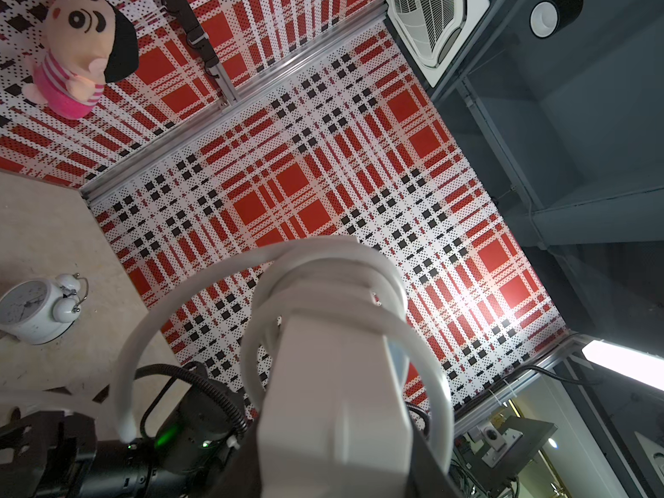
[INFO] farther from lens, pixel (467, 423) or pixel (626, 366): Pixel (467, 423)
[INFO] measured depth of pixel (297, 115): 0.82 meters
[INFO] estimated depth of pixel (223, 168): 0.81 meters
